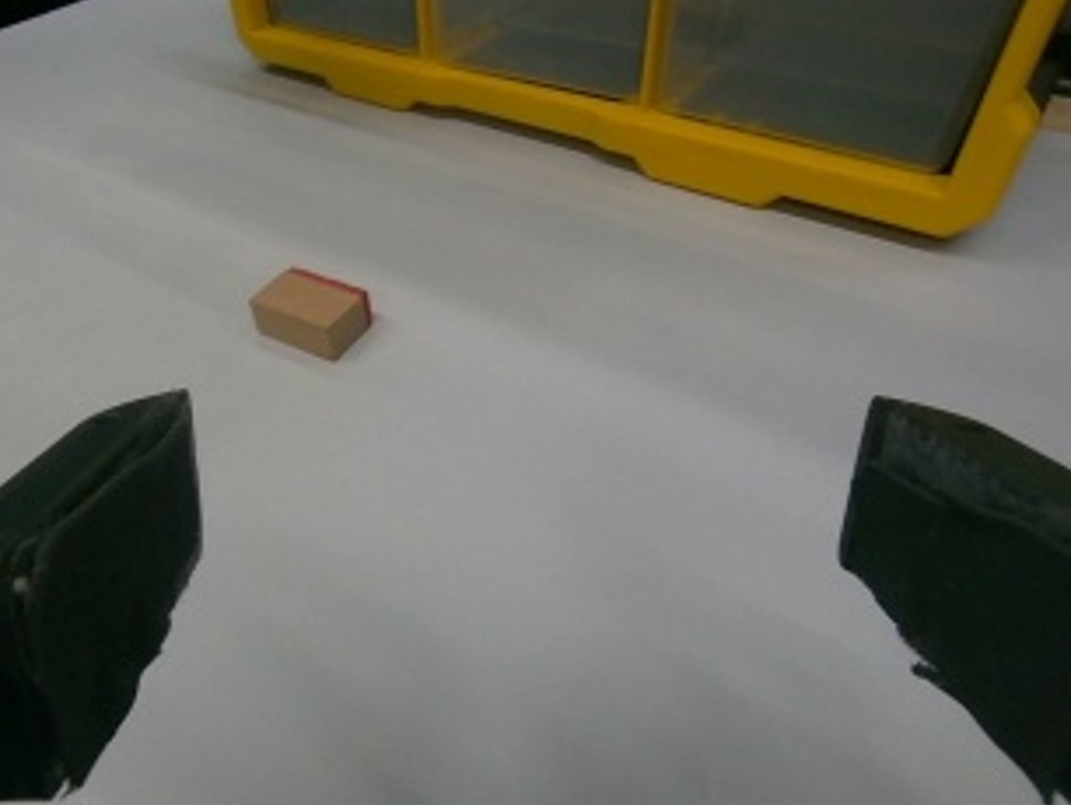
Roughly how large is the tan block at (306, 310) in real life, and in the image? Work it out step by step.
Real size ~ 4.1 cm
Edges: (256, 294), (366, 331)
Size in the image = sqrt((366 - 256)**2 + (331 - 294)**2) = 116 px
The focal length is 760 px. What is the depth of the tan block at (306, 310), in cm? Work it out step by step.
Depth = focal length * real size / size in the image = 760 * 4.1 / 116 = 26.9 cm
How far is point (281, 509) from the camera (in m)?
0.217
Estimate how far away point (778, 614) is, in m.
0.183
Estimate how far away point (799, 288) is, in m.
0.275
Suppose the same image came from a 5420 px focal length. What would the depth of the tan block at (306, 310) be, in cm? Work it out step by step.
Depth = focal length * real size / size in the image = 5420 * 4.1 / 116 = 191.6 cm
